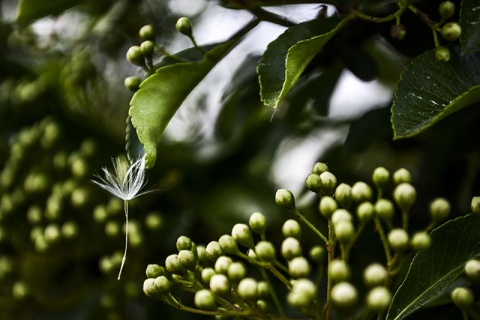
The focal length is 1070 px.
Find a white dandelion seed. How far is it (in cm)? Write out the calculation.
Position in the image: (124, 187)
Edges: (119, 279), (124, 159)
Apparent span = sqrt((124 - 119)^2 + (279 - 159)^2) = 120 px
Physical span: about 1.9 cm
Depth = focal length * physical span / apparent span = 1070 * 1.9 / 120 = 16.9 cm
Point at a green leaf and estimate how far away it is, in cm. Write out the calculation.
Position in the image: (167, 97)
Edges: (137, 134), (228, 41)
Apparent span = sqrt((228 - 137)^2 + (134 - 41)^2) = 130 px
Physical span: about 2.0 cm
Depth = focal length * physical span / apparent span = 1070 * 2.0 / 130 = 16.5 cm
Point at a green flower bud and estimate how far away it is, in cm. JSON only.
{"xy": [405, 196], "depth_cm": 14.8}
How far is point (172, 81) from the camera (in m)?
0.165
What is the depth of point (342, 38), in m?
0.190
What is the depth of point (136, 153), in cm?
16.3
